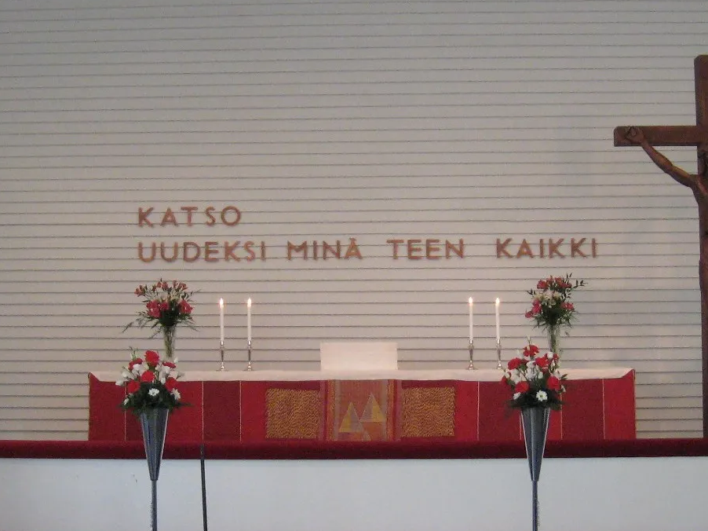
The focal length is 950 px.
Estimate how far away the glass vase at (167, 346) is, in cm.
633.6
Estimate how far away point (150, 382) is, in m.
3.684
